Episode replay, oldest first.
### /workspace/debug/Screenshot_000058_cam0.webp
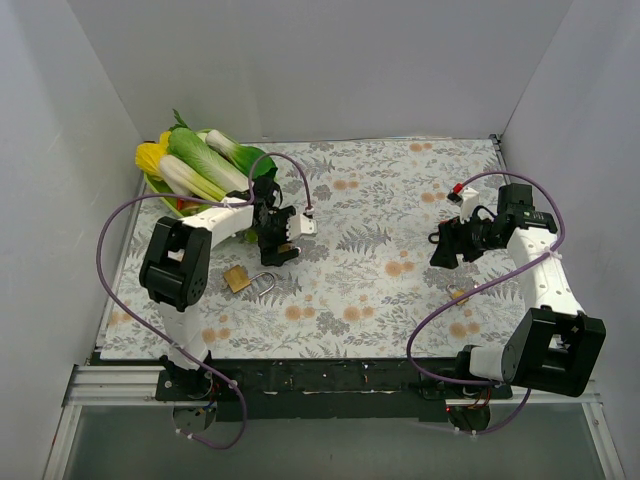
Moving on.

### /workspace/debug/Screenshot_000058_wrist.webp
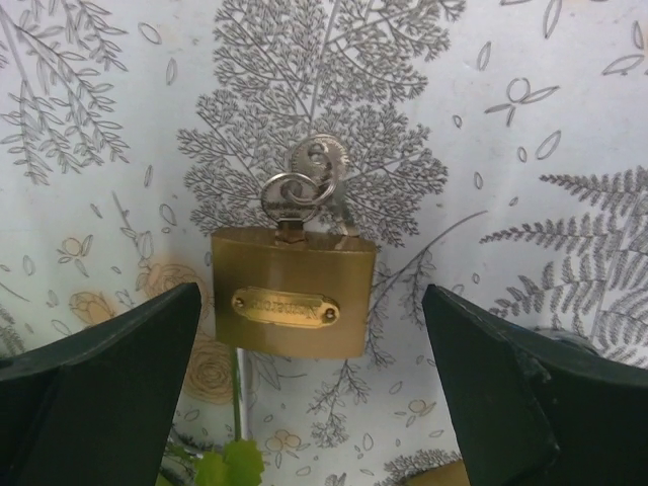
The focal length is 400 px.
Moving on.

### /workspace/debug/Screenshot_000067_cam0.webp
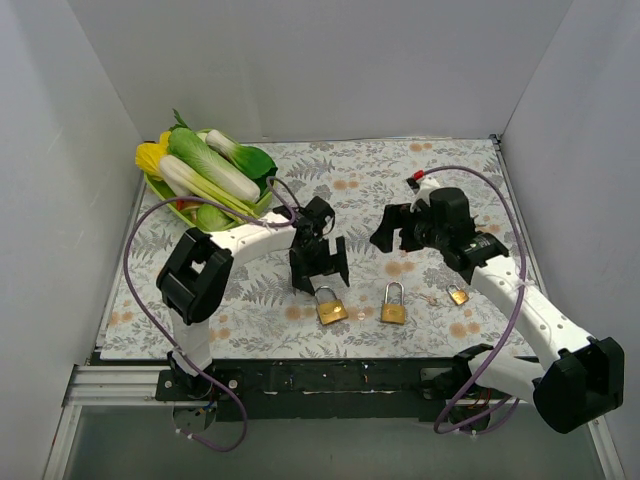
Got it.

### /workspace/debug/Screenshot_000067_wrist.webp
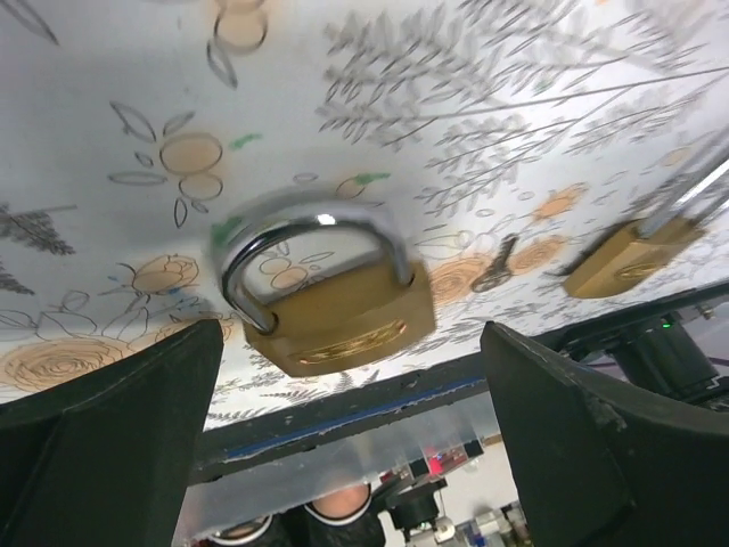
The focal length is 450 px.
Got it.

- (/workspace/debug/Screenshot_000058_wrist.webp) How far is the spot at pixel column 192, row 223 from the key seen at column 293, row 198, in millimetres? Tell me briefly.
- Roughly 39 mm in a straight line.
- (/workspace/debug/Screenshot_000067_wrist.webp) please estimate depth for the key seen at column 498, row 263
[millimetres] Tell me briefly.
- Maybe 191 mm.
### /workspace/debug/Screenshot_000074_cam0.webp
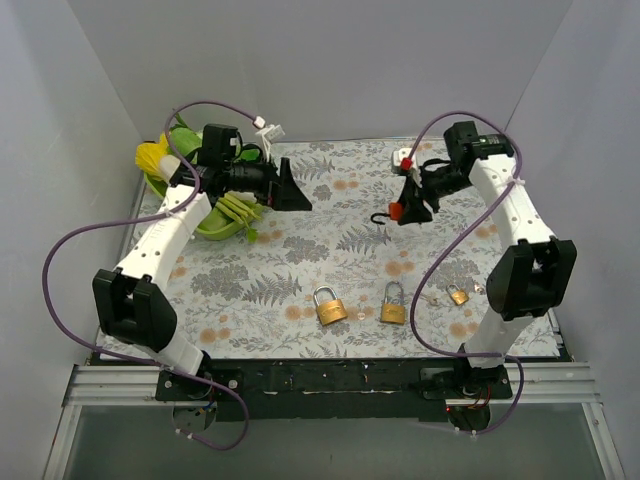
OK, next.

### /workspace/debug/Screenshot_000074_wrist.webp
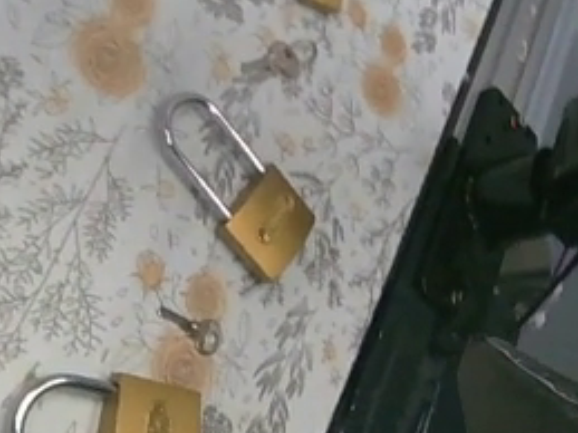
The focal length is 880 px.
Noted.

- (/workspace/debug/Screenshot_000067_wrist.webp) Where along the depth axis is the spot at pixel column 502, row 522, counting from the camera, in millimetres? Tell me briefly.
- Roughly 2239 mm.
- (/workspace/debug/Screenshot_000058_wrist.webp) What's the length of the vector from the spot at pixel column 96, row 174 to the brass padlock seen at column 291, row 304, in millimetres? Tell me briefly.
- I get 84 mm.
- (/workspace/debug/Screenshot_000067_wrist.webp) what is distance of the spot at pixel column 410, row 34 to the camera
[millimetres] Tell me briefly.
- The depth is 89 mm.
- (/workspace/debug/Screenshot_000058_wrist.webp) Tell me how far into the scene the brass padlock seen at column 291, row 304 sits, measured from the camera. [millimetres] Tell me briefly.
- Approximately 137 mm.
